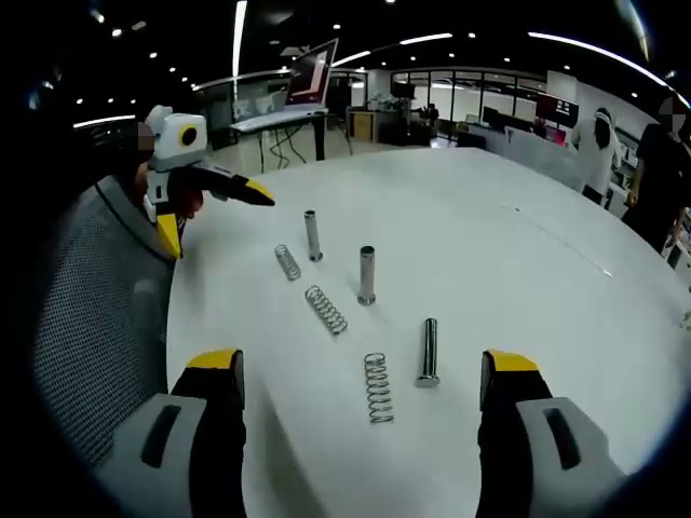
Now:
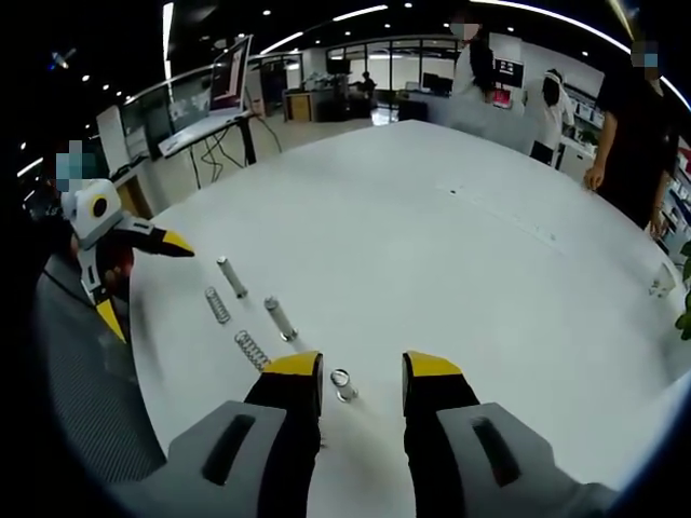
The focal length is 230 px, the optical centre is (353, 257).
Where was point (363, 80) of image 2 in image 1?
[425, 108]
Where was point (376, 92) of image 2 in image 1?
[437, 121]
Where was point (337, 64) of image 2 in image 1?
[402, 87]
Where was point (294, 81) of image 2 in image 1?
[357, 99]
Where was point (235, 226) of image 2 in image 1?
[310, 203]
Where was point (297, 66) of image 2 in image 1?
[362, 85]
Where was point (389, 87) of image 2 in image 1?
[449, 118]
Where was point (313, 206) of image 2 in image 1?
[389, 200]
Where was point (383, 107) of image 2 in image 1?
[443, 137]
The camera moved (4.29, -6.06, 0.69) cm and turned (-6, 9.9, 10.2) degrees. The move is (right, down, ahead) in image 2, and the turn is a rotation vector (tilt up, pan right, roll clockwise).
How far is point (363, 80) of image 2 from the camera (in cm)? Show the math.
Same point in image 1: (425, 108)
Lens distortion: too large to triangulate
Estimated depth ≈ 379.3 cm
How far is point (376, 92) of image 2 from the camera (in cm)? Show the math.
Same point in image 1: (437, 121)
Lens distortion: too large to triangulate
Estimated depth ≈ 385.6 cm
